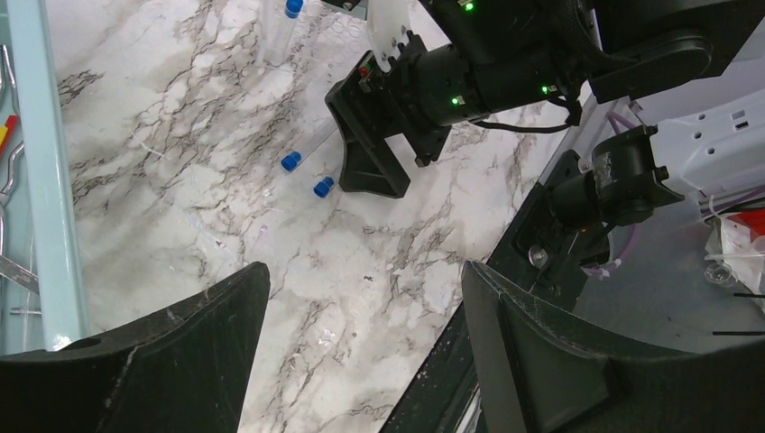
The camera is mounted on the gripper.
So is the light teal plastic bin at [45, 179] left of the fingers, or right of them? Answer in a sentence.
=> I'd say left.
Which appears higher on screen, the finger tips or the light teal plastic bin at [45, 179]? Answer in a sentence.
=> The light teal plastic bin at [45, 179] is higher in the frame.
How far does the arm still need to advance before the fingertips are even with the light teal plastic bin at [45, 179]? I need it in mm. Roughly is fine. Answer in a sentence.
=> It's 37 millimetres.
